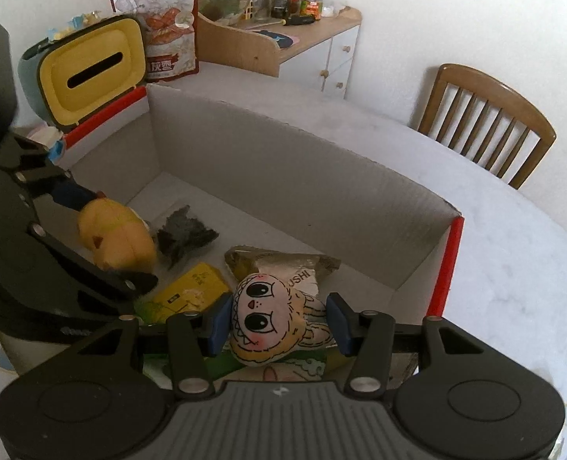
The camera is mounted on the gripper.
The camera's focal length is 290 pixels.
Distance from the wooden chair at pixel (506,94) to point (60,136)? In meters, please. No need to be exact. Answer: 1.07 m
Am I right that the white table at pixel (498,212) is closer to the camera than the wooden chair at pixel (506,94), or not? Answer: Yes
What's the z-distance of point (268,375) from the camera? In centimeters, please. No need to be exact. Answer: 13 cm from the camera.
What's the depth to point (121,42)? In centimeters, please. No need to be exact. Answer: Close to 32 cm.
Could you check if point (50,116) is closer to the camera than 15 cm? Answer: No
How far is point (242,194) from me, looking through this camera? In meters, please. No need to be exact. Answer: That's 0.26 m.
